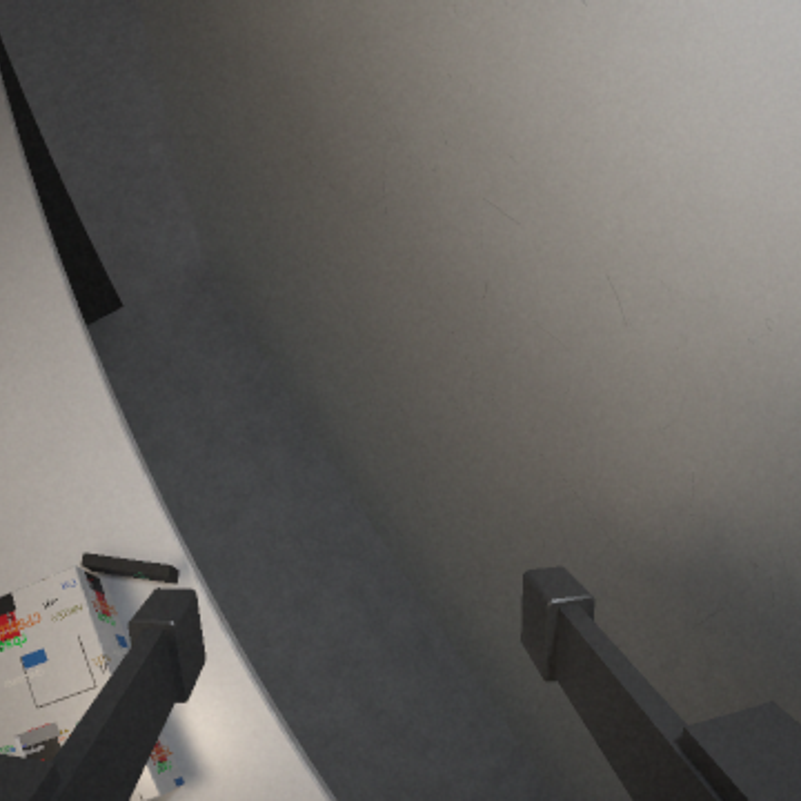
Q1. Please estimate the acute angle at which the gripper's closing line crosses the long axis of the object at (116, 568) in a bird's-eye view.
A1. approximately 7 degrees

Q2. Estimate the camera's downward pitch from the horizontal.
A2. approximately 63 degrees

